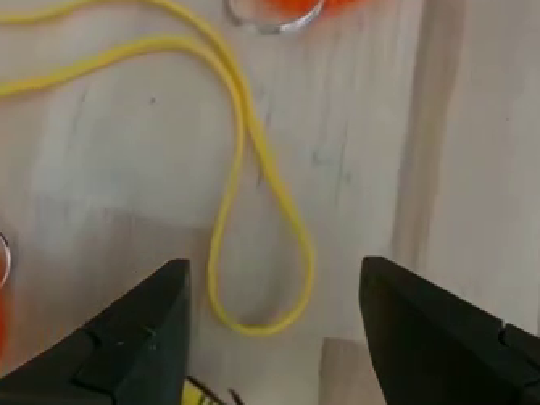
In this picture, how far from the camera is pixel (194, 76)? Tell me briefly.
Roughly 0.125m from the viewpoint.
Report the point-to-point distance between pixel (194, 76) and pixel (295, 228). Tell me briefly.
It comes to 0.044m.
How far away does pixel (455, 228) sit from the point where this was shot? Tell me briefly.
Around 0.136m.
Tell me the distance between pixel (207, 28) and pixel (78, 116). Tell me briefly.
Looks like 0.037m.
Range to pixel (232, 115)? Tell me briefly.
Around 0.126m.
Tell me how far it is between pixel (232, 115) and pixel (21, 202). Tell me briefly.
My estimate is 0.052m.
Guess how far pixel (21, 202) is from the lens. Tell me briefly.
Around 0.113m.
